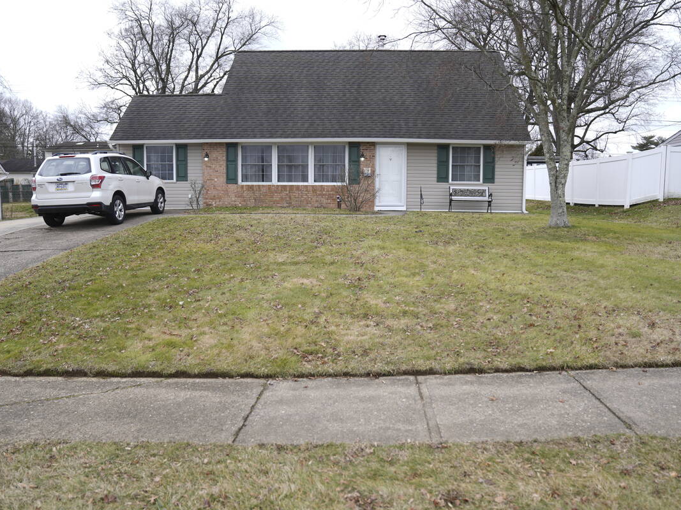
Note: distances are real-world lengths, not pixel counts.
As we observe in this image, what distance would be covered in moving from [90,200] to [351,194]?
333 inches

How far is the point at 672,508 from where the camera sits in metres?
2.69

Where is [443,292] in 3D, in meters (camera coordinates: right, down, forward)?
(1.46, 0.53, 7.18)

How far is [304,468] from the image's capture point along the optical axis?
3.21m

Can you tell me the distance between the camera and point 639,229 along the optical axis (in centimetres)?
1272

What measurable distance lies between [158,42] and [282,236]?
3748 cm

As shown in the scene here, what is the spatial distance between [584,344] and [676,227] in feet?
34.2

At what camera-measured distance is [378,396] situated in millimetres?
4391

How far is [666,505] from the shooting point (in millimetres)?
2712

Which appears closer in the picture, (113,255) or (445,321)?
(445,321)

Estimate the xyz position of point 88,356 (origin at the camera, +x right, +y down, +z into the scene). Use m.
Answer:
(-2.69, 1.08, 5.48)

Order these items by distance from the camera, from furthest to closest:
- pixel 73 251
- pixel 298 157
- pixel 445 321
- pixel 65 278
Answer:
pixel 298 157 > pixel 73 251 > pixel 65 278 > pixel 445 321

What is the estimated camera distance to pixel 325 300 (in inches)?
273

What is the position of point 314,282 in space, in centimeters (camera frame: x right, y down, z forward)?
(-39, 42, 764)

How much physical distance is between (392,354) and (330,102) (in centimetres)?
1638

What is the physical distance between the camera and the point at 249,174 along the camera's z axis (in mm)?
19375

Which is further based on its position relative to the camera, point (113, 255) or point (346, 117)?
point (346, 117)

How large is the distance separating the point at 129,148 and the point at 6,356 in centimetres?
1599

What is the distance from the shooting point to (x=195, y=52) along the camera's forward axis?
42.1 m

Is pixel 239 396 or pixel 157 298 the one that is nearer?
pixel 239 396

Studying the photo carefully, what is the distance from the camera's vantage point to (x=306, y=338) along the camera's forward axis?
576 centimetres

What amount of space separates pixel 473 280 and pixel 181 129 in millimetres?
15449

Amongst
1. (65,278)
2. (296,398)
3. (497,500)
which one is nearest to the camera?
(497,500)
